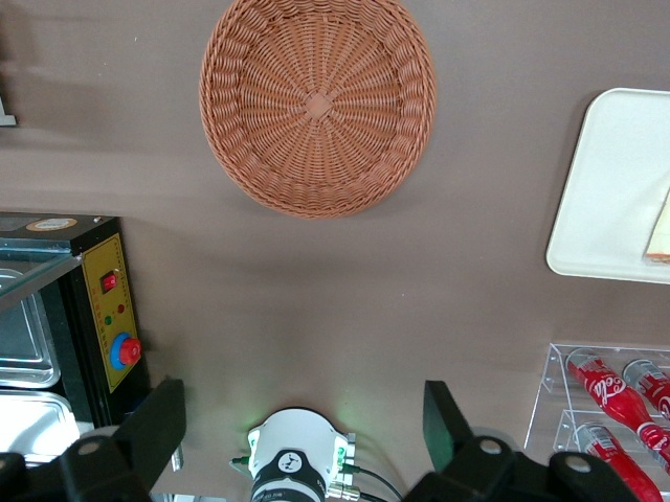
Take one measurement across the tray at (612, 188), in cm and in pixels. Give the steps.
Real size ≈ 27.5 cm
Opposite edges: (606, 278), (621, 87)
Size in the image = √((621 - 606)² + (278 - 87)²) = 192 px
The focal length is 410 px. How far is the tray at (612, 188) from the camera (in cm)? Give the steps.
Distance from the camera = focal length · real size / size in the image = 410 · 27.5 / 192 = 58.7 cm
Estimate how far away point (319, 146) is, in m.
0.57
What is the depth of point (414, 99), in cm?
51.8
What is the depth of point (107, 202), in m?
0.63
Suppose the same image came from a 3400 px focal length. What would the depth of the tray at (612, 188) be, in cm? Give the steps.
Distance from the camera = focal length · real size / size in the image = 3400 · 27.5 / 192 = 487.0 cm
